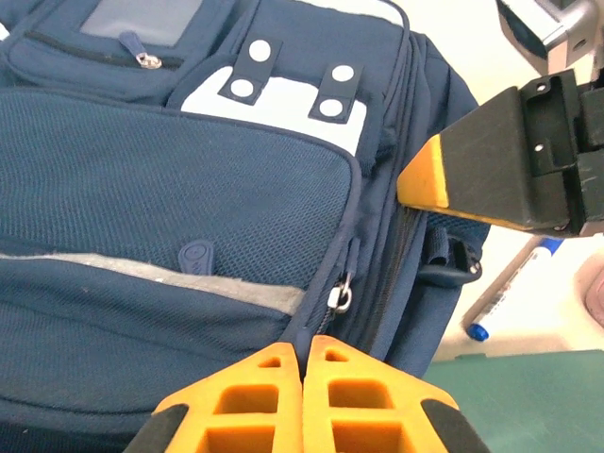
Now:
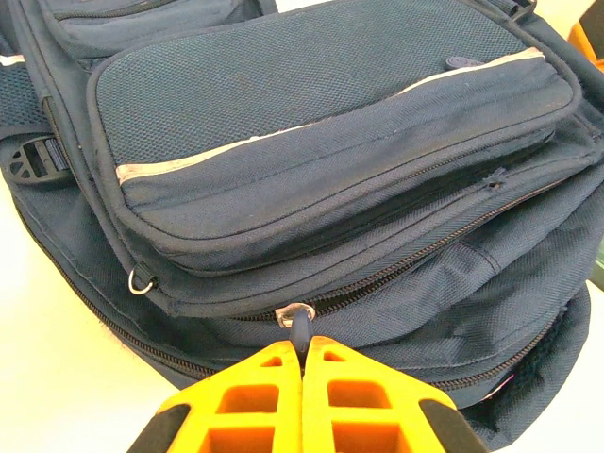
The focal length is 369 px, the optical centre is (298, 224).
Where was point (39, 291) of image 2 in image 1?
out of view
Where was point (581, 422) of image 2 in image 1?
out of view
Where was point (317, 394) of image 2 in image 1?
on the gripper
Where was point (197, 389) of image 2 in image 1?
on the gripper
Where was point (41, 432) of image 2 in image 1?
out of view
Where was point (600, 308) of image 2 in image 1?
hidden
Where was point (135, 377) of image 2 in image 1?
out of view
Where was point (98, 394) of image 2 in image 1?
out of view
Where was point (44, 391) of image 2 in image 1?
out of view
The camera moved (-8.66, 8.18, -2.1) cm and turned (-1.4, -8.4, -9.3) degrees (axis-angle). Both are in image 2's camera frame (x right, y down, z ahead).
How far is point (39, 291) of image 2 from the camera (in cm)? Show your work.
Same point in image 1: out of view, so can't triangulate
Depth ~ 21.3 cm
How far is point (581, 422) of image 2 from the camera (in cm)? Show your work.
Same point in image 1: out of view, so can't triangulate
Depth ~ 21.1 cm
